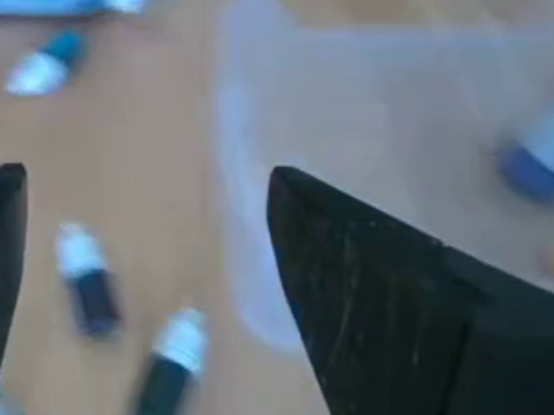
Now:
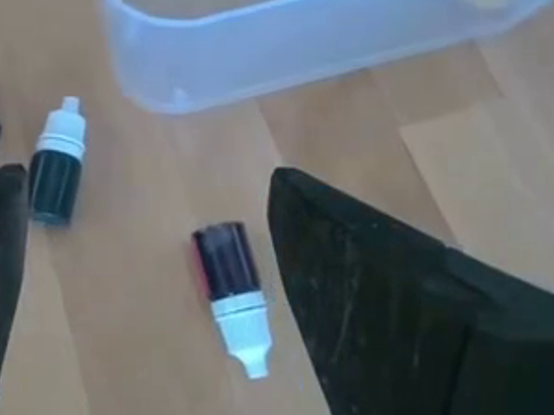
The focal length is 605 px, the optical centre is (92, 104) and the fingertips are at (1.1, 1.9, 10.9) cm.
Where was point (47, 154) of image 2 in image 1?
[162, 361]
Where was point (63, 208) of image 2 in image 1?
out of view
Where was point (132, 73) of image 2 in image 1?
[245, 293]
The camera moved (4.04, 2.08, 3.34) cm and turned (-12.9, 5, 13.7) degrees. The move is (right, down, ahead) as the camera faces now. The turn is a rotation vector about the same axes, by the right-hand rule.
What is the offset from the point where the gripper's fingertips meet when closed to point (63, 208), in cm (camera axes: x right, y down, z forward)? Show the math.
Match in image 1: out of view, so can't triangulate
Estimated depth ≈ 21.2 cm
Right of the camera = (x - centre x) × depth / focal length = (63 - 92) × 21.2 / 605 = -1.0 cm
Down from the camera = (y - centre y) × depth / focal length = (208 - 104) × 21.2 / 605 = 3.6 cm
From the fingertips = (right, down, depth) - fingertips = (-1.0, 3.6, 21.2) - (1.1, 1.9, 10.9) = (-2.1, 1.7, 10.3) cm
If I closed now, would that point be between the fingertips? no
